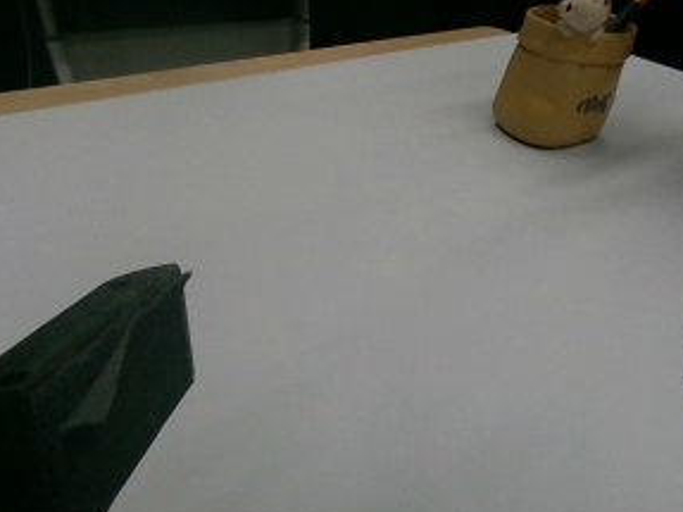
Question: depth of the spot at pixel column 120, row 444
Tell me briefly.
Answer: The spot at pixel column 120, row 444 sits 7.1 cm from the camera.

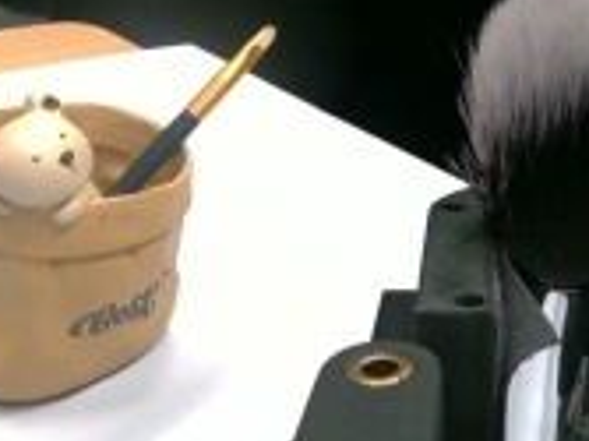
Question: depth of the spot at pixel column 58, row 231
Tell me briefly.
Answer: The spot at pixel column 58, row 231 sits 24.6 cm from the camera.

